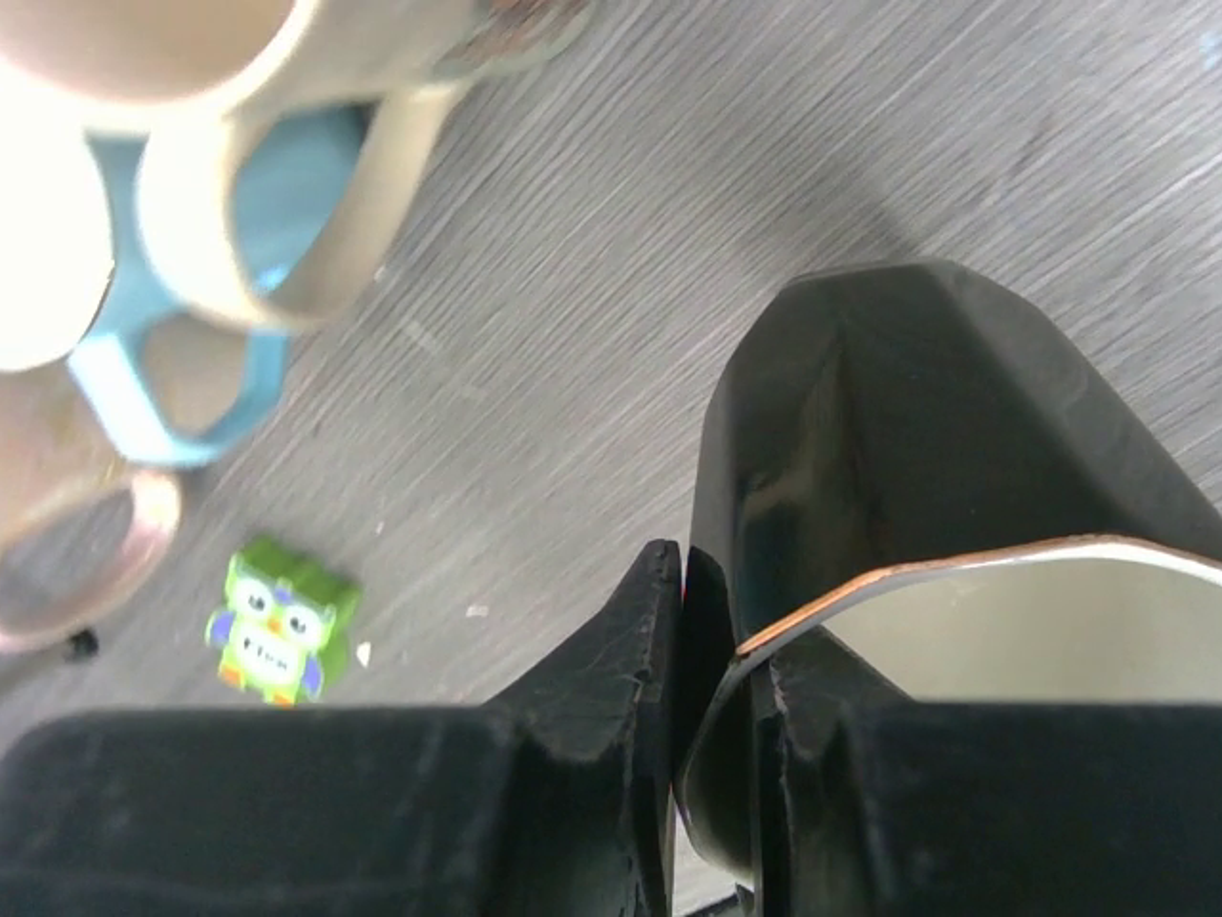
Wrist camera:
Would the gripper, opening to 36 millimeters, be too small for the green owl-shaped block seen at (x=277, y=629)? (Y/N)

Y

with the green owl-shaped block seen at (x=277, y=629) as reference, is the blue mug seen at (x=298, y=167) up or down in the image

Up

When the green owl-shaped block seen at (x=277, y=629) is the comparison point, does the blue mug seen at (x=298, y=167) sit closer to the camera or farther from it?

Closer

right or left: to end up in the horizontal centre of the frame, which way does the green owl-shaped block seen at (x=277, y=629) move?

Right

